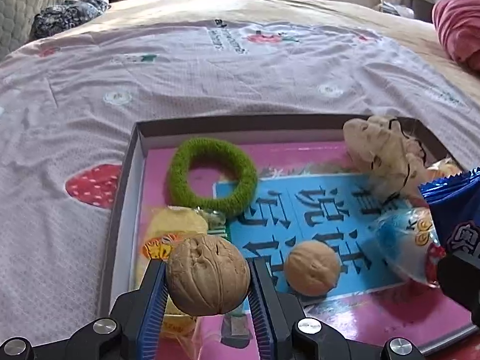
Operator: To put the shallow grey-rimmed box at column 122, row 226 where the round tan walnut is, should it go right or left in the photo? Return JSON.
Robot: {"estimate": "right"}
Operator: Does the round tan walnut come in wider than 1 cm? Return JSON.
Robot: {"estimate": true}
Operator: Please state how far the yellow wrapped snack at column 178, row 224 has to travel left/right, up/down and forward/back, in directions relative to the camera, to get to the shallow grey-rimmed box at column 122, row 226. Use cm. Round it. Count left and down and forward as positive. Return JSON.
Robot: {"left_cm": 4, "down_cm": 0, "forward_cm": 1}
Operator: Hey, can you tell me whether the shallow grey-rimmed box at column 122, row 226 is closer to the camera or farther from it than the round tan walnut? Return JSON.
Robot: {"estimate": "farther"}
